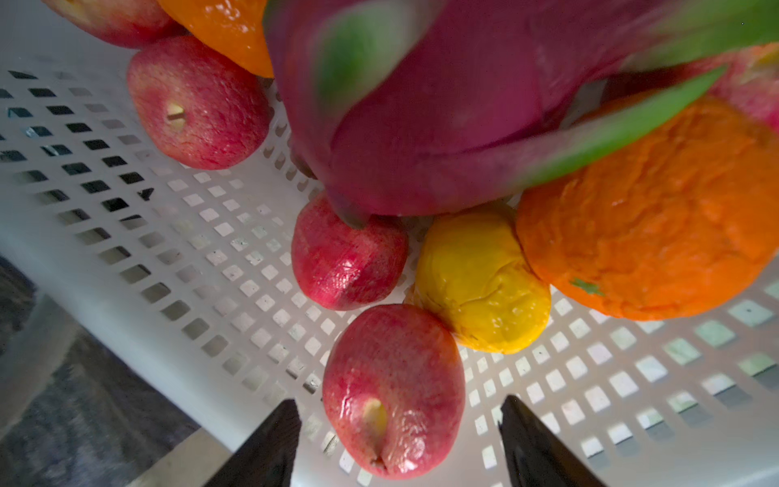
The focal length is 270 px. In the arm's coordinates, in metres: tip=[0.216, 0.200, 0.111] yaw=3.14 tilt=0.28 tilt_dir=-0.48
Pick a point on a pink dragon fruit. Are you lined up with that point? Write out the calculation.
Pink dragon fruit: pixel (442, 110)
Going straight down, the gripper lands at: (392, 411)
Gap right in the image ≈ 0.012 m
Gap up in the image ≈ 0.088 m
Image right, in the arm's axes = (cos(yaw), sin(yaw)) = (cos(3.14), sin(3.14)) = (-1.000, 0.002)
Image up, in the arm's axes = (-sin(yaw), cos(yaw)) = (-0.002, -1.000)
Move = gap right × image right + gap up × image up = 0.012 × (-1.000, 0.002) + 0.088 × (-0.002, -1.000) = (-0.012, -0.088) m
Goal = tip + move = (0.216, 0.200) + (-0.012, -0.088) = (0.204, 0.112) m
Length of the move = √((-0.012)² + (-0.088)²) = 0.089 m
Lined up (within 0.02 m)? 0.089 ≥ 0.02, so no
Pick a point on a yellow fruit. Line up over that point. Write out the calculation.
Yellow fruit: pixel (476, 282)
Going straight down, the gripper lands at: (392, 411)
Gap right in the image ≈ 0.025 m
Gap up in the image ≈ 0.034 m
Image right, in the arm's axes = (cos(yaw), sin(yaw)) = (cos(3.14), sin(3.14)) = (-1.000, 0.002)
Image up, in the arm's axes = (-sin(yaw), cos(yaw)) = (-0.002, -1.000)
Move = gap right × image right + gap up × image up = 0.025 × (-1.000, 0.002) + 0.034 × (-0.002, -1.000) = (-0.025, -0.034) m
Goal = tip + move = (0.216, 0.200) + (-0.025, -0.034) = (0.191, 0.166) m
Length of the move = √((-0.025)² + (-0.034)²) = 0.042 m
Lined up to begin with (within 0.02 m)? 0.042 ≥ 0.02, so no
